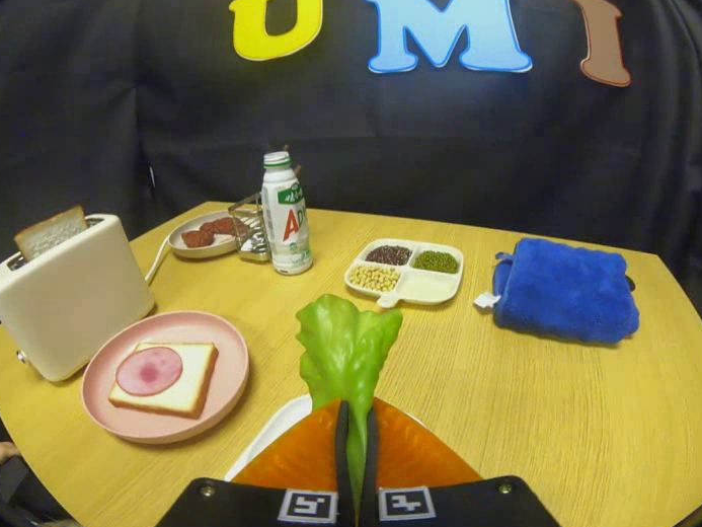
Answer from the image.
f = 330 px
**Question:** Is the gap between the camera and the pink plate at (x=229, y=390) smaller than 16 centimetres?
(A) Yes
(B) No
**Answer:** (B)

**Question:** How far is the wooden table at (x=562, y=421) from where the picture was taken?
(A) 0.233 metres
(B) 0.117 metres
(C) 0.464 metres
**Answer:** (A)

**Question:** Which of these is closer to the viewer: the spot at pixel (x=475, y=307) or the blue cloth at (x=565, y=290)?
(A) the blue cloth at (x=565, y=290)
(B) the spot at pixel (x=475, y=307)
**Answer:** (A)

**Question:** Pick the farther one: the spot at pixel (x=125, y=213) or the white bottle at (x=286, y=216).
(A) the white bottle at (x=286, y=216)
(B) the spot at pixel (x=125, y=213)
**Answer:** (B)

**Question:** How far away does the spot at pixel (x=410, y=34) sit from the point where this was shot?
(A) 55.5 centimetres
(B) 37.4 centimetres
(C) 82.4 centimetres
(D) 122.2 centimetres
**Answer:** (A)

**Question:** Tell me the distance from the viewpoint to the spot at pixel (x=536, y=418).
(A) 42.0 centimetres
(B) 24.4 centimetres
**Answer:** (B)

